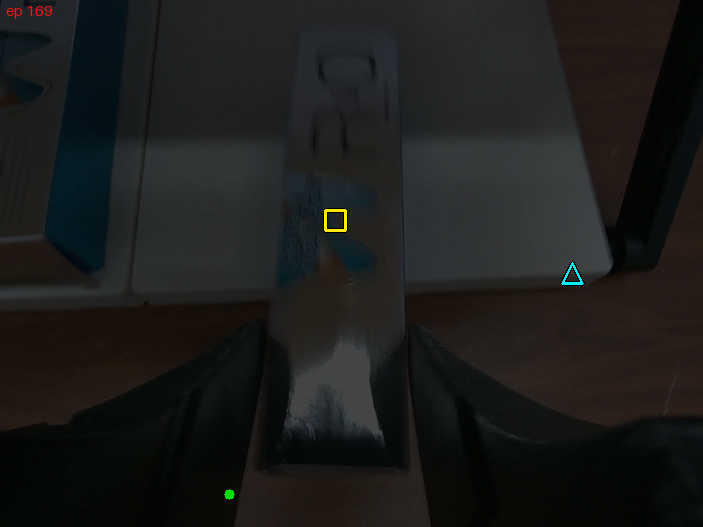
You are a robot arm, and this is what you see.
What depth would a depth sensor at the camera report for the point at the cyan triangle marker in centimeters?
About 20.6 cm
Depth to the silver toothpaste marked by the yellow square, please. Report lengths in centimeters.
About 15.1 cm
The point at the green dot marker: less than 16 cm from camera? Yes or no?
Yes
